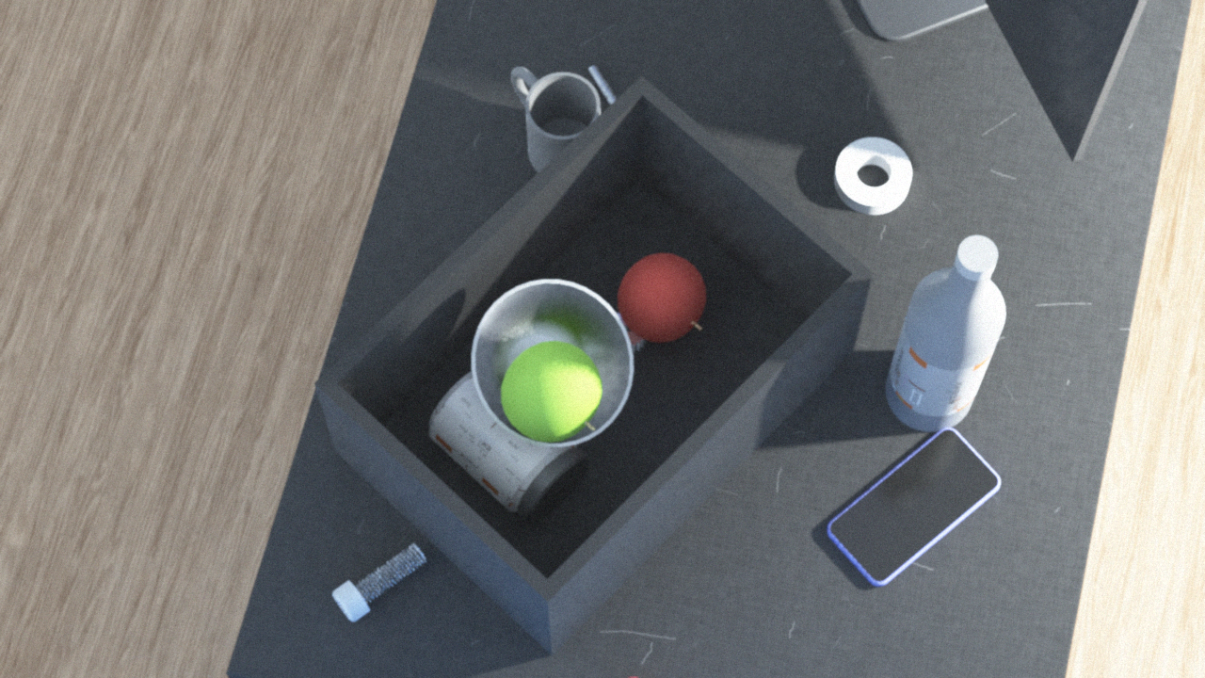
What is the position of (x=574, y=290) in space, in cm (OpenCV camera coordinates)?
(-2.3, -4.0, 204.4)

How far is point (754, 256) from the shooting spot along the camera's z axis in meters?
2.142

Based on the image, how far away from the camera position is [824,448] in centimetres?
212.8

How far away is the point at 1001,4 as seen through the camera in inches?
84.97

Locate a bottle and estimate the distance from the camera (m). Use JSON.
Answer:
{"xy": [947, 340], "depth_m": 1.951}

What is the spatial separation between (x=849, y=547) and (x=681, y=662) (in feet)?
0.569

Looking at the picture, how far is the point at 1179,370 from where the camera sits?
9.374ft

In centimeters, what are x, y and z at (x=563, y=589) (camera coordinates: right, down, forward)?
(-3.0, 19.4, 191.5)

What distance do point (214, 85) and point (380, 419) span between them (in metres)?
0.992

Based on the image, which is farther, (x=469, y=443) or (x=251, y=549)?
(x=251, y=549)

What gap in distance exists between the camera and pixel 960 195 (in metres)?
2.215

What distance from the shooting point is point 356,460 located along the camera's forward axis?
208.1cm

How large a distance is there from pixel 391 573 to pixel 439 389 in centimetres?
17.6

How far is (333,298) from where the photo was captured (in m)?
2.891

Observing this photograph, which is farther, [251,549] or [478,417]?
[251,549]

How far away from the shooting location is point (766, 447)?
83.80 inches

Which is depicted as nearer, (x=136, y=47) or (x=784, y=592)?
(x=784, y=592)

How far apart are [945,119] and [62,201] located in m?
1.179
